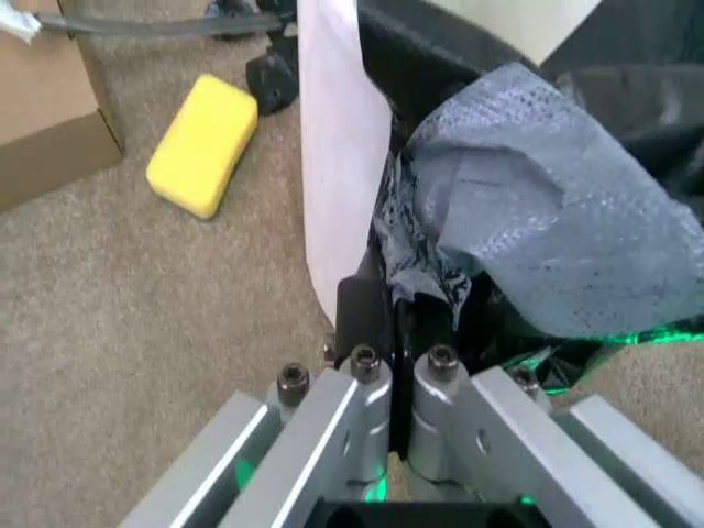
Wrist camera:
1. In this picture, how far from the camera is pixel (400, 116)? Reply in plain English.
Measured from the camera, pixel (400, 116) is 4.4 inches away.
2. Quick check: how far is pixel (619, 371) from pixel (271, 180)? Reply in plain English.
In the real scene, pixel (619, 371) and pixel (271, 180) are separated by 15.2 inches, point to point.
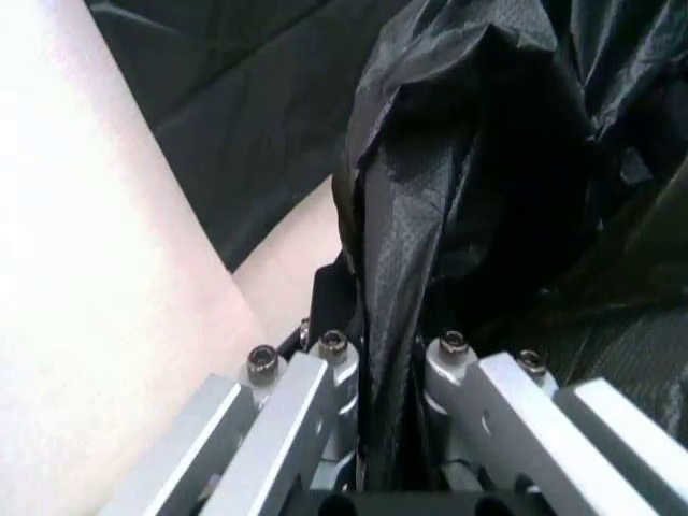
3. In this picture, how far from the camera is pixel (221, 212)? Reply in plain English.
Measured from the camera, pixel (221, 212) is 12.0 inches away.
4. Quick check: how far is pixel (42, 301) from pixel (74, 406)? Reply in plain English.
In the real scene, pixel (42, 301) and pixel (74, 406) are separated by 3.5 inches, point to point.
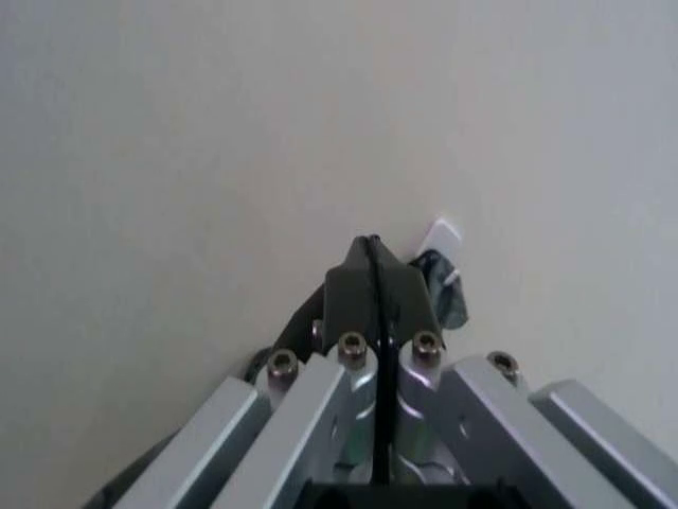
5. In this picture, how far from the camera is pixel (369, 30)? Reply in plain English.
Measured from the camera, pixel (369, 30) is 11.6 inches away.
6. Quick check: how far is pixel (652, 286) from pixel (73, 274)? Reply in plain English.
In the real scene, pixel (652, 286) and pixel (73, 274) are separated by 37.9 inches, point to point.
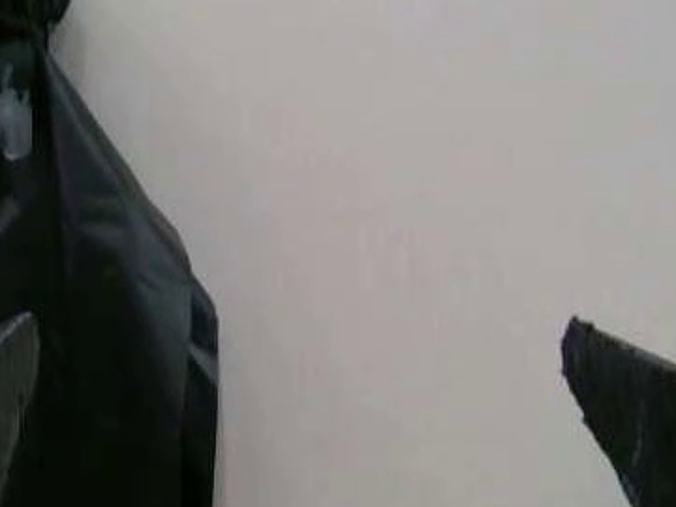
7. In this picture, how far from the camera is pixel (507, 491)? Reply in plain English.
Measured from the camera, pixel (507, 491) is 16.4 inches away.
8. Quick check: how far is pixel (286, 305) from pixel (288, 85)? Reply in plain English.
In the real scene, pixel (286, 305) and pixel (288, 85) are separated by 4.1 inches, point to point.
